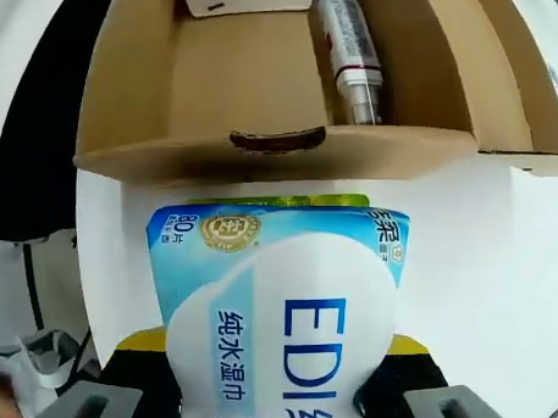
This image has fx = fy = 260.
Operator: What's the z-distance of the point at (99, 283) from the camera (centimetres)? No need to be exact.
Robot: 16 cm
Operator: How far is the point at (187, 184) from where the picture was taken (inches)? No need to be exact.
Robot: 6 in
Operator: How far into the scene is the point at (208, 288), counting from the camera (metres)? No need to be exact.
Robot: 0.07 m
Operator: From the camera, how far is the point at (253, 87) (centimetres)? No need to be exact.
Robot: 16 cm
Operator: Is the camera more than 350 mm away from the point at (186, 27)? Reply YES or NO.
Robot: NO
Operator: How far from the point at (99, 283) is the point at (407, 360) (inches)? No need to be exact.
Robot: 8 in
